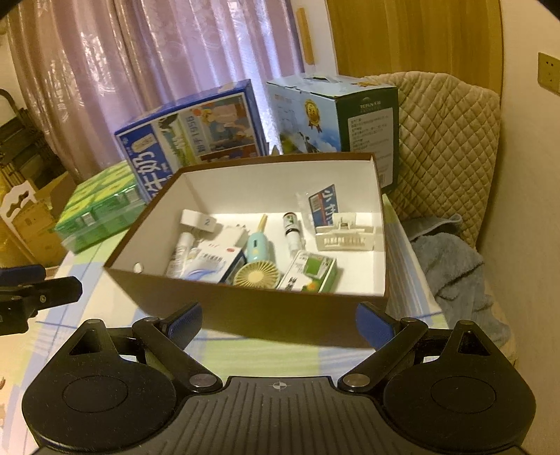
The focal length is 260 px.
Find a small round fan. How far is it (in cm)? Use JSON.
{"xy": [257, 275], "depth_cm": 32.4}
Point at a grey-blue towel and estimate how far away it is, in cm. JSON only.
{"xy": [452, 266], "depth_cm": 49.2}
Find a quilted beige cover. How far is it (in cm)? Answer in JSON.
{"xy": [445, 140], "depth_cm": 47.9}
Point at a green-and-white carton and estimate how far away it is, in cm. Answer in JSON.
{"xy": [310, 272], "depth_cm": 31.2}
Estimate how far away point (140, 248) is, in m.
0.337
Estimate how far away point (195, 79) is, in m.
1.072
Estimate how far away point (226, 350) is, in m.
0.293
